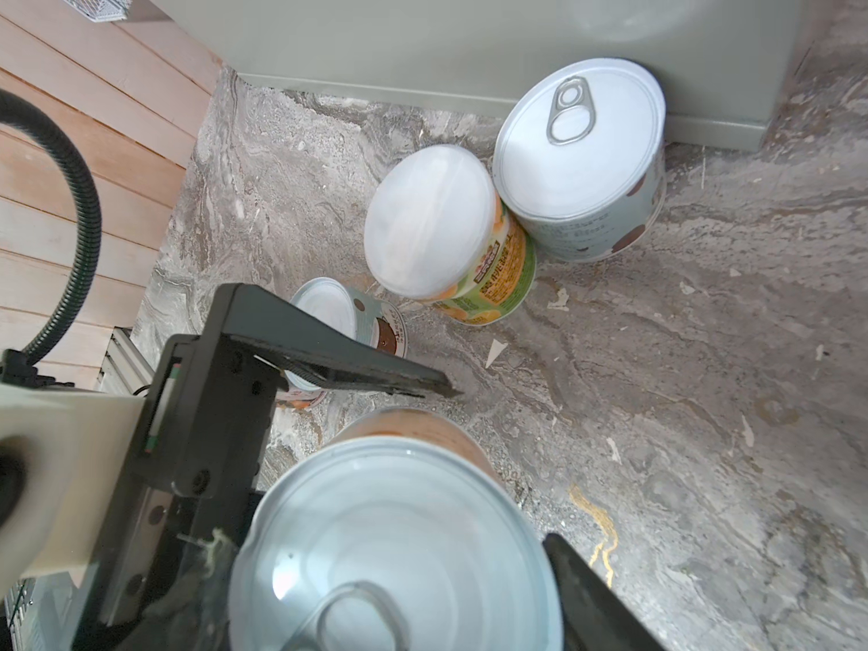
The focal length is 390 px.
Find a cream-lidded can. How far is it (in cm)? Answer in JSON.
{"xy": [368, 319], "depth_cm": 25.9}
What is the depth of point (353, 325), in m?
0.248
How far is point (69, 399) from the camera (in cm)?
11.2
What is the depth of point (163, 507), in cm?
13.4
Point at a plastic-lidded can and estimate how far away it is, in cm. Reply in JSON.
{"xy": [449, 250], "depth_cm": 18.8}
